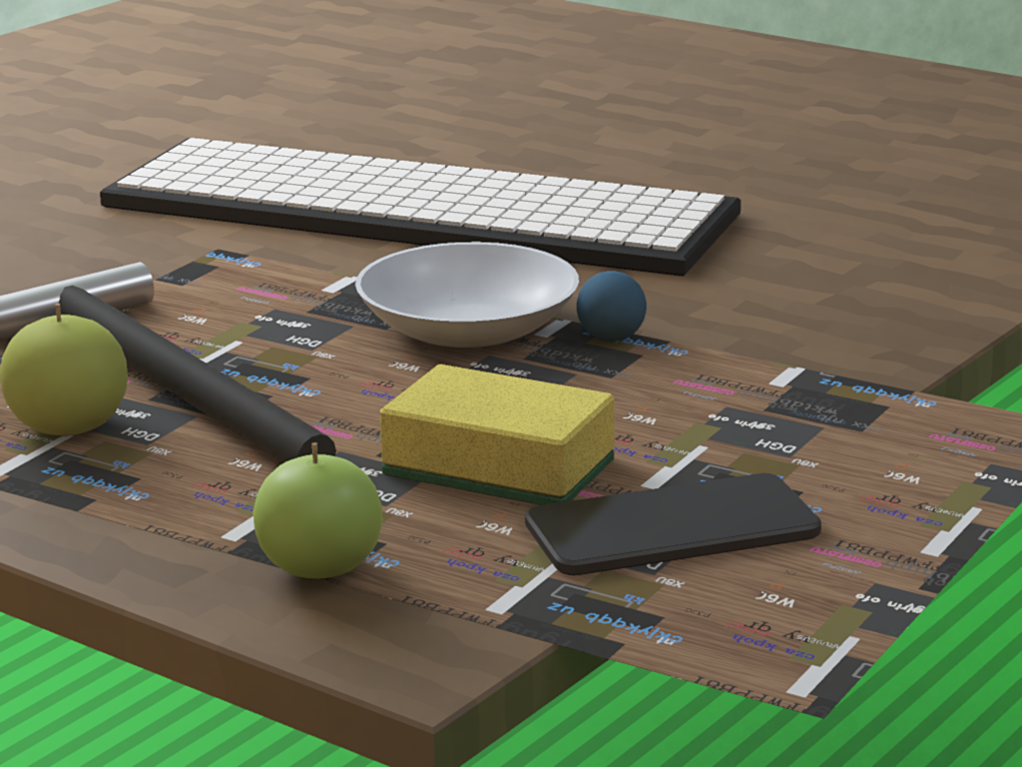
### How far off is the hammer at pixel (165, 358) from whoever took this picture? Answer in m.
About 1.42 metres.

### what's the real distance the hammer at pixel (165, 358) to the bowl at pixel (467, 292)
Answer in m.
About 0.22 metres.

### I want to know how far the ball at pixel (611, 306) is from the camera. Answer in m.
About 1.47 metres.

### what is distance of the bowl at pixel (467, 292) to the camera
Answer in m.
About 1.56 metres.

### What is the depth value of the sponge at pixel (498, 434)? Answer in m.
About 1.28 metres.

